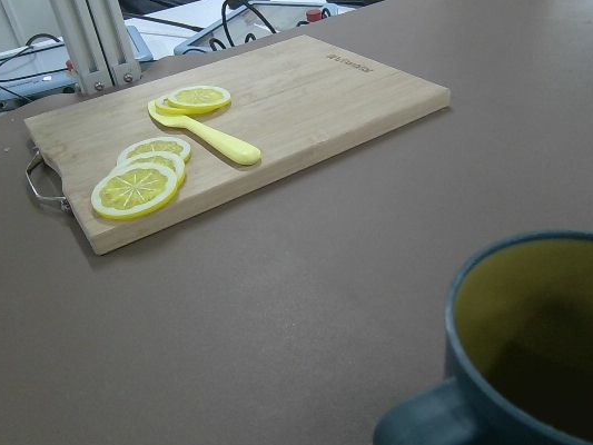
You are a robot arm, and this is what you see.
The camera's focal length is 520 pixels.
Give me the range from the camera to the cup at column 561, row 374. Round it.

20 centimetres.

Under 80 centimetres from the camera, the spot at pixel column 267, row 205?

Yep.

Depth reading at the spot at pixel column 325, row 174? Round it.

40 centimetres.

what is distance between the cup at column 561, row 374 and the spot at pixel column 156, row 40
Round it.

101 centimetres.

Depth estimate for the spot at pixel column 333, row 374, please. Round it.

25 centimetres.

I need to know which of the spot at pixel column 190, row 138 and the spot at pixel column 517, row 372 is farther from the camera.

The spot at pixel column 190, row 138.

Report the depth value at the spot at pixel column 268, row 135. Round it.

43 centimetres.

